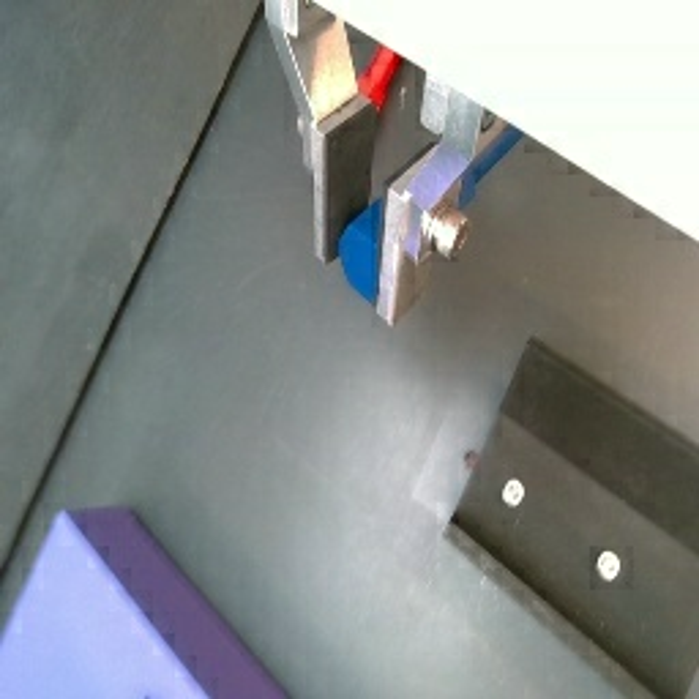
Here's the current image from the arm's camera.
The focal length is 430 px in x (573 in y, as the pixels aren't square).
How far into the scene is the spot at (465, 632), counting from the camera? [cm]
23.6 cm
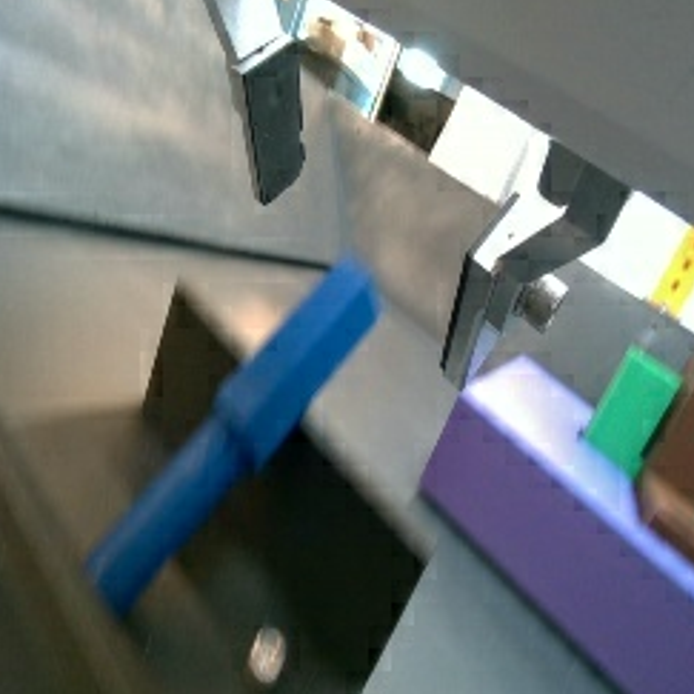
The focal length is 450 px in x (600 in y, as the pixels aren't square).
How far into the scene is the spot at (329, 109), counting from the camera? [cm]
62.9 cm
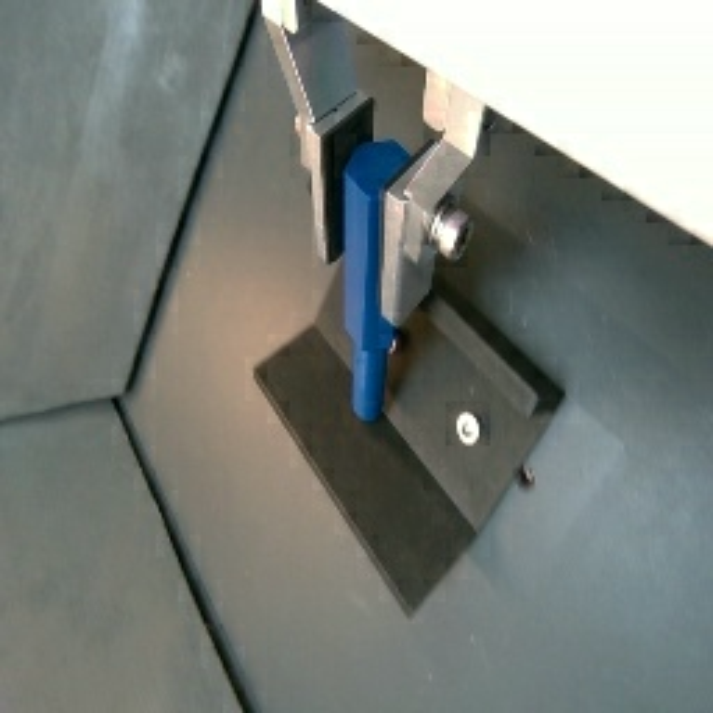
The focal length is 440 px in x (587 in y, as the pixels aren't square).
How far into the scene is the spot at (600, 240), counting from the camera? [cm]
17.1 cm
